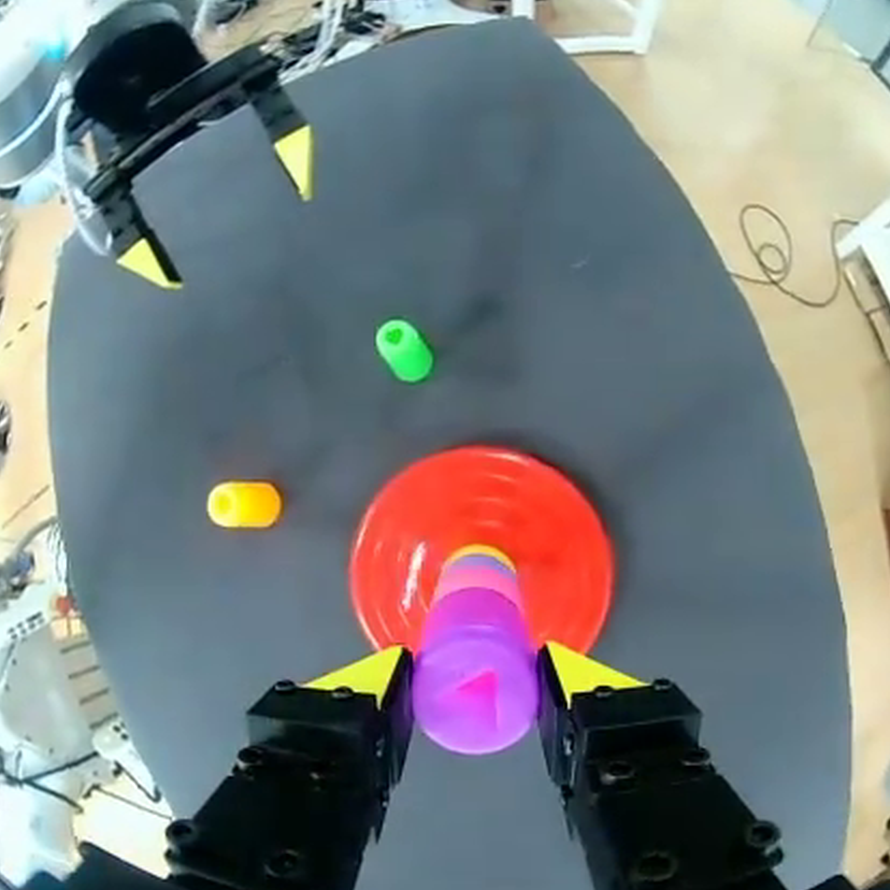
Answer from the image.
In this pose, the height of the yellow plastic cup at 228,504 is 0.054 meters.
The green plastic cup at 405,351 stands 0.050 meters high.
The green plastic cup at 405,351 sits 0.259 meters from the camera.
